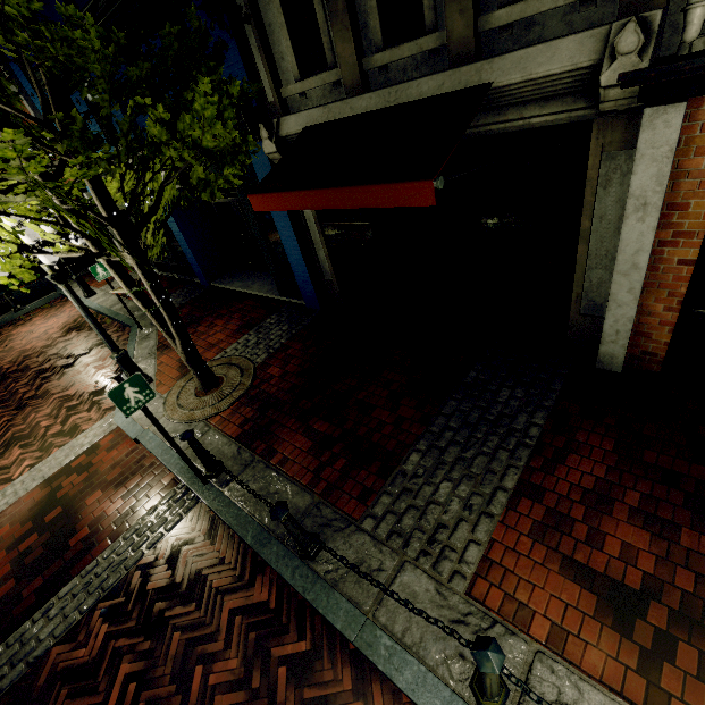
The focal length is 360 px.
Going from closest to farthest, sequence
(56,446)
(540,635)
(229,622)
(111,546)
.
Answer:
(540,635), (229,622), (111,546), (56,446)

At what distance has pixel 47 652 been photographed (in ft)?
13.0

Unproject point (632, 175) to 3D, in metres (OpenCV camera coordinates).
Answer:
(2.77, -1.75, 3.62)

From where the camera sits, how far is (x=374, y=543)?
12.8ft

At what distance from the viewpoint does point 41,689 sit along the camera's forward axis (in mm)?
3699

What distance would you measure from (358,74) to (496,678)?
6.55 m

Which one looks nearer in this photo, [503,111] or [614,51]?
[614,51]

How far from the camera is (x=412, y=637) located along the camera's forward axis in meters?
3.18

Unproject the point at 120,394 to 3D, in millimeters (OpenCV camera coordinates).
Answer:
(-2544, 463, 3960)

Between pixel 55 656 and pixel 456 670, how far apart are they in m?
4.25

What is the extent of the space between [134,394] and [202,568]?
2.21 meters

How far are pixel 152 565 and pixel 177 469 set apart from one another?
1.32m

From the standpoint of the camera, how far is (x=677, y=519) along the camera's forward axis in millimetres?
3426

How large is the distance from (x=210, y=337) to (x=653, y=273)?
8.19 meters

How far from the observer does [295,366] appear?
22.5ft

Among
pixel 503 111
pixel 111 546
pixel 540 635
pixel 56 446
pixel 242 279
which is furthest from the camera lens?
pixel 242 279

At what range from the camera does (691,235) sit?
3746 mm

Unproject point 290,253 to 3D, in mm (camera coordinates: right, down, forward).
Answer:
(-1350, -2115, 7779)

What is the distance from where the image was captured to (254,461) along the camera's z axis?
17.1 ft

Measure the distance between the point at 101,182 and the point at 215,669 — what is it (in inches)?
222

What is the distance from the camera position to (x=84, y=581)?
4527 millimetres

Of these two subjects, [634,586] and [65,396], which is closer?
[634,586]

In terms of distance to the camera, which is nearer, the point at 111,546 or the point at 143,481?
the point at 111,546
